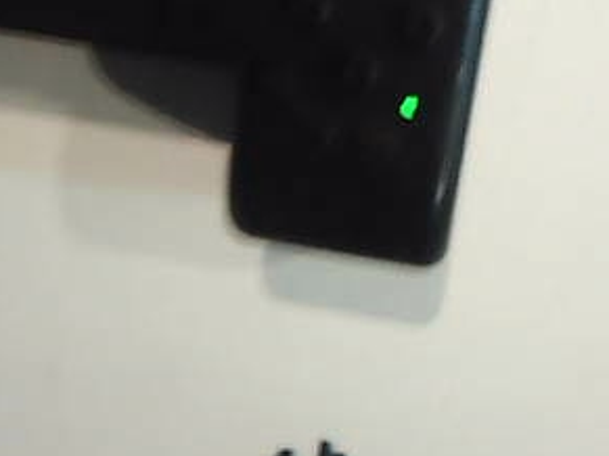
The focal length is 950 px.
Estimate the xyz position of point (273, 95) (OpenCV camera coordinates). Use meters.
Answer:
(-0.005, -0.021, 0.153)

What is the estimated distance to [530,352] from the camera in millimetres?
208

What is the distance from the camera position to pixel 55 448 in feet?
0.786

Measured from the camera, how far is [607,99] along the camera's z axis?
0.607 ft

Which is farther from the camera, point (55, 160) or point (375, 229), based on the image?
point (55, 160)

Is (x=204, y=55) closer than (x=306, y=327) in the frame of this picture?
Yes

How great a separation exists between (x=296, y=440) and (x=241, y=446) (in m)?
0.013

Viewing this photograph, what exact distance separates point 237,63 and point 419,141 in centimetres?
3.2

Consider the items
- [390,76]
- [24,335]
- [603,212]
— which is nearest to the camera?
[390,76]

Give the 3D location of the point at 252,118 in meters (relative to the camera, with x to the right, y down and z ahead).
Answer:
(-0.009, -0.018, 0.155)

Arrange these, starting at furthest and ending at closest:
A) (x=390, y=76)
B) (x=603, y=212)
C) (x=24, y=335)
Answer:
(x=24, y=335), (x=603, y=212), (x=390, y=76)

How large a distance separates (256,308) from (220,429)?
3.2 centimetres

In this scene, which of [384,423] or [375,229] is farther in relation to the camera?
[384,423]

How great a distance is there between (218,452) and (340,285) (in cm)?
5.2

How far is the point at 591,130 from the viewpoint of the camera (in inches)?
7.41

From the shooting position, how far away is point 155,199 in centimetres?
21.1

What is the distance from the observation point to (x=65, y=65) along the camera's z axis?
20.4 centimetres

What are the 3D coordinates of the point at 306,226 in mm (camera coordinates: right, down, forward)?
(0, 0, 161)

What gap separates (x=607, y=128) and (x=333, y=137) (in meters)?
0.067

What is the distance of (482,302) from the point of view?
206 mm

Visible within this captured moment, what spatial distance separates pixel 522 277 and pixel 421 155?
0.202 ft

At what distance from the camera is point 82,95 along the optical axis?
0.205 metres

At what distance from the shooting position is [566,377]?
209 millimetres
